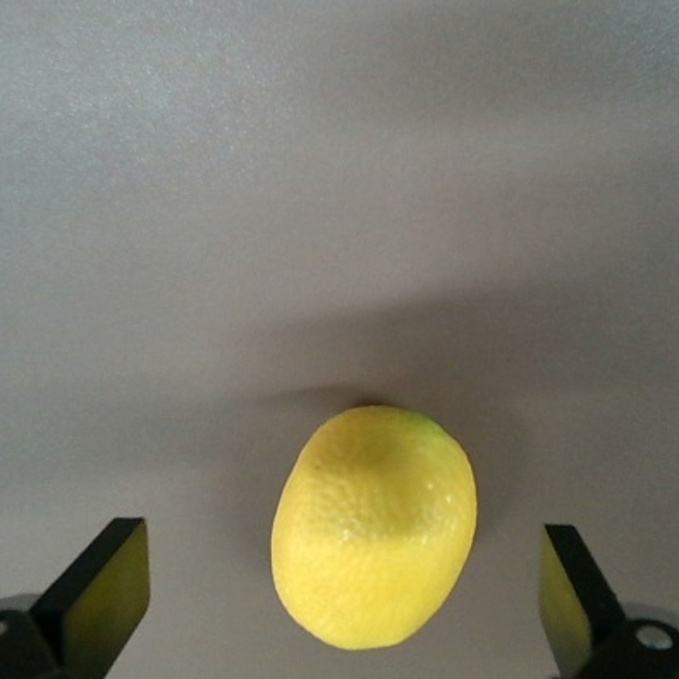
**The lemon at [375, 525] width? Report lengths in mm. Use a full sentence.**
The width of the lemon at [375, 525] is 59 mm.

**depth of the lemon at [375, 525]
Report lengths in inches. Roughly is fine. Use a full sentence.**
The z-distance from the camera to the lemon at [375, 525] is 7 in.

